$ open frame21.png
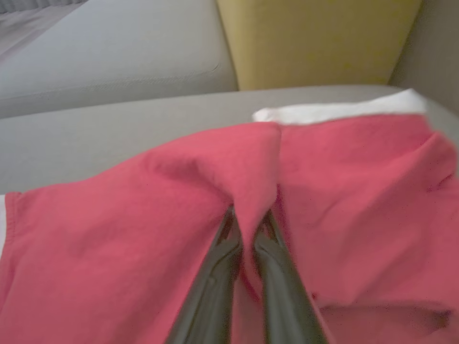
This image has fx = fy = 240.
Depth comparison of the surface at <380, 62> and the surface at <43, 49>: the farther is the surface at <43, 49>.
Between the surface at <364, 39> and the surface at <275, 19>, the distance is 16.2 centimeters.
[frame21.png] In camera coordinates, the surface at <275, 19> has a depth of 38.6 centimeters.
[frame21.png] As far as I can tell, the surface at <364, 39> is 40.4 centimeters from the camera.
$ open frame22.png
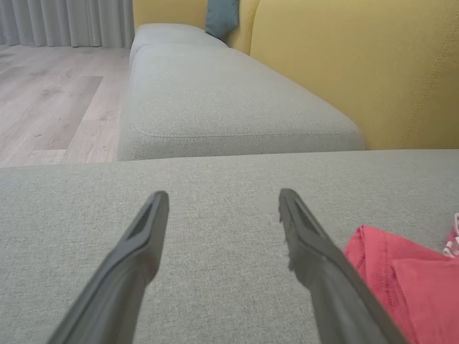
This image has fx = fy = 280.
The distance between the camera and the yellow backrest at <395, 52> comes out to 63.5 centimeters.
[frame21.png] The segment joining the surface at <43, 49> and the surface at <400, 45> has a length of 75.6 centimeters.
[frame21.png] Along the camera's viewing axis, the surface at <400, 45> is 42.3 centimeters out.
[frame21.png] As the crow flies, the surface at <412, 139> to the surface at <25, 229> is 26.7 centimeters.
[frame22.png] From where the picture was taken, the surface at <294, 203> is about 9.5 centimeters away.
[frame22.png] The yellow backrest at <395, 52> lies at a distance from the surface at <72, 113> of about 144.4 centimeters.
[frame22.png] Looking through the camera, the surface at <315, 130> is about 63.1 centimeters away.
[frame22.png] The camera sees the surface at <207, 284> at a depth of 21.2 centimeters.
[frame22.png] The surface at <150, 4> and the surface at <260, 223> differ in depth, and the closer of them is the surface at <260, 223>.
